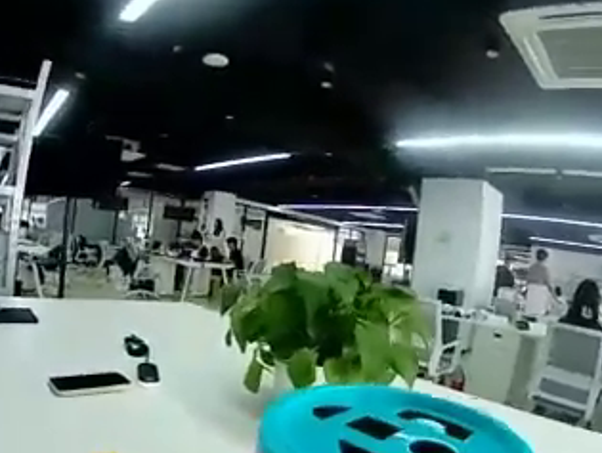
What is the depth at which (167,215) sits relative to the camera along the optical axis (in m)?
5.87

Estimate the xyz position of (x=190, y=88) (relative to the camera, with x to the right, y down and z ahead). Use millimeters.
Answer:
(-1081, -1446, 3862)

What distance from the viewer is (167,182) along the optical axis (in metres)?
5.99

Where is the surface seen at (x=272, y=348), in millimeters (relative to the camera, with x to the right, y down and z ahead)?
(-44, 198, 632)

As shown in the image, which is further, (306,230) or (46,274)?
(306,230)

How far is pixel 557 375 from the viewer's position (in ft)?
6.79

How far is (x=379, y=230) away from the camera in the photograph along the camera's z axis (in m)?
5.55

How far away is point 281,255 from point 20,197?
166.63 inches

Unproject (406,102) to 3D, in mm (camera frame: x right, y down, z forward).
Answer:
(1003, -1172, 3566)

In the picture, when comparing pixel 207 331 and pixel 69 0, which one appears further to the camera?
pixel 69 0

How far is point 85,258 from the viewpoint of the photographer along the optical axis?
5.83m

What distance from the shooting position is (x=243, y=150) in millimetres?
5453

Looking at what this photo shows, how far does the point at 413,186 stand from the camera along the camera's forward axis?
18.043 ft

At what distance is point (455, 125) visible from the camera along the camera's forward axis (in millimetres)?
3772

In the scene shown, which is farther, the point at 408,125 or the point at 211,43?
the point at 408,125

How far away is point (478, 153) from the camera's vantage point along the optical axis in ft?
14.75

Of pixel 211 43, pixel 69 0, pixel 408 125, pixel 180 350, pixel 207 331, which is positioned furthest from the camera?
pixel 408 125

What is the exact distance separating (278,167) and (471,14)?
423.8 cm

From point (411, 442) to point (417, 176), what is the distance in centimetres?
558.1

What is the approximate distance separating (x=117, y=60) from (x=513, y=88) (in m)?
3.43

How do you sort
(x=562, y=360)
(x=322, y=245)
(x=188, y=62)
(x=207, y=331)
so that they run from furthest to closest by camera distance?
(x=322, y=245)
(x=188, y=62)
(x=562, y=360)
(x=207, y=331)

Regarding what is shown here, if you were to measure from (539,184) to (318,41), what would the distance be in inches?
149.83

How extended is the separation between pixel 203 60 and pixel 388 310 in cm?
324.1
